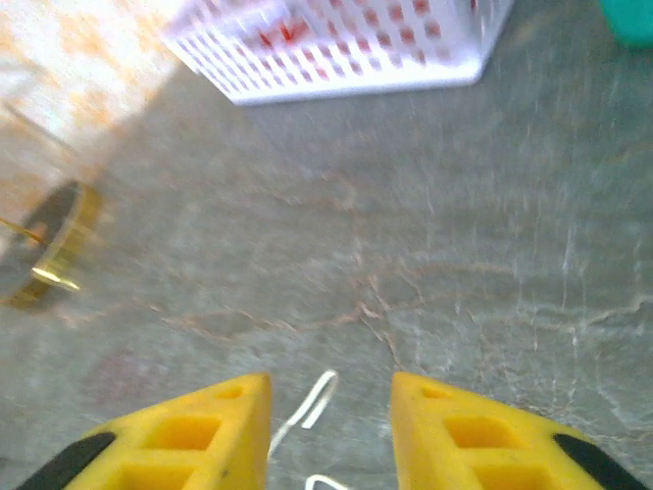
With respect to the gripper tips, the lateral displacement of the teal basket at (629, 15) is 12.2cm to the right.
Along where the gripper points, the separation between its tips and the teal basket at (629, 15) is 11.9cm.
Only counting the approach direction, the white basket at (268, 51) is forward of the fingertip plane by 22.9cm.
